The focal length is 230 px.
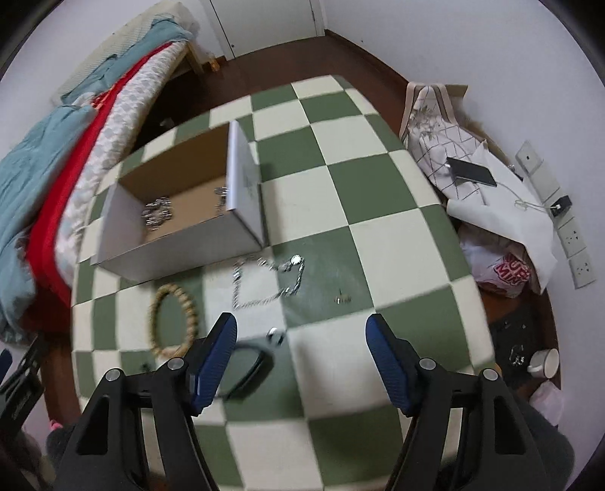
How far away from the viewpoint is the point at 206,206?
0.253m

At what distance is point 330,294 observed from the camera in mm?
194

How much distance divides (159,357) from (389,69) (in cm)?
151.1

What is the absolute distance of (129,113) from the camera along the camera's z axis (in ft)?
1.729

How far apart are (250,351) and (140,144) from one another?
1648 millimetres

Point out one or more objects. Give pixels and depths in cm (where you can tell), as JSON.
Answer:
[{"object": "cup", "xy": [544, 362]}, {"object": "wooden bead bracelet", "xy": [175, 325]}, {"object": "dark bangle", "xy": [245, 369]}, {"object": "phone", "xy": [470, 172], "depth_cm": 46.4}, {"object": "silver chain", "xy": [265, 284]}, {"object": "green-and-cream checkered table", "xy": [359, 196], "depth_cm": 22.3}]

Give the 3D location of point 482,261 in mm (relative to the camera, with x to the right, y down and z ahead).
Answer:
(473, 13, 473)

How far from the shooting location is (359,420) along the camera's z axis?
0.151m

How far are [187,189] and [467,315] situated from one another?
0.343m

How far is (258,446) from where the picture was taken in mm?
154

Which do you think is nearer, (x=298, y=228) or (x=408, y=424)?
(x=408, y=424)

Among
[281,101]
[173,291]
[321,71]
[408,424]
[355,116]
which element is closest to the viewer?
[408,424]

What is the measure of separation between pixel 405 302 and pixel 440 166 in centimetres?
51.0

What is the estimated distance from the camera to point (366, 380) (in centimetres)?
16.3

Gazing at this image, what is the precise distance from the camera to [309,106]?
293 millimetres

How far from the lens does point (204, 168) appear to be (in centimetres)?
24.9

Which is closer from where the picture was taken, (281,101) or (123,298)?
(123,298)

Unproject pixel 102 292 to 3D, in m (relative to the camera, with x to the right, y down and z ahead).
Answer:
(-0.289, 0.052, 0.245)
